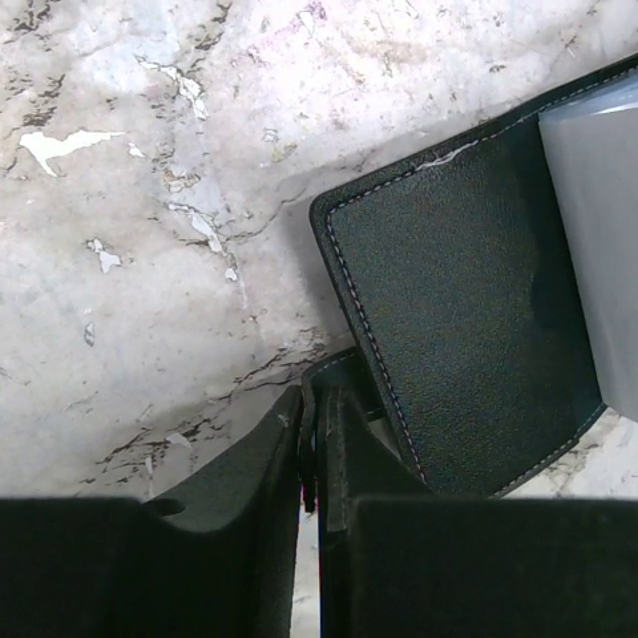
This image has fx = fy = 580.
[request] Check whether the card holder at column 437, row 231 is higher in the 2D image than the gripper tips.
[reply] yes
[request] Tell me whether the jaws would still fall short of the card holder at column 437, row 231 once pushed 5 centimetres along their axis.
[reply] no
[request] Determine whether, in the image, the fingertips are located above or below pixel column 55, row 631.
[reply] above
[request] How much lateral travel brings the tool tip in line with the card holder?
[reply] right 3.3 centimetres
